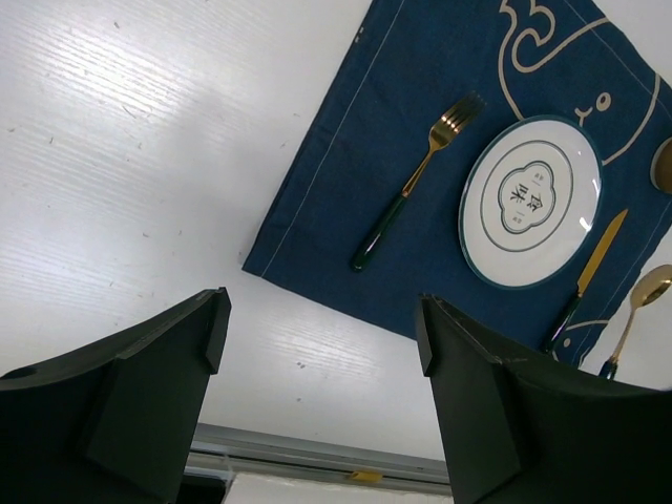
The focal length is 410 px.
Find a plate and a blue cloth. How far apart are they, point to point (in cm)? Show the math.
Plate: pixel (530, 196), depth ≈ 42.8 cm
Blue cloth: pixel (544, 57), depth ≈ 38.8 cm
Offset in the image plane ≈ 12.7 cm
Depth offset = 42.8 − 38.8 = 4.0 cm
Total distance = √(offset in the image plane² + depth offset²) = √(12.7² + 4.0²) = 13.3 cm
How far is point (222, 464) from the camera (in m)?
0.415
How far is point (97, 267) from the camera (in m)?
0.322
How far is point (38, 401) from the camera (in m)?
0.061
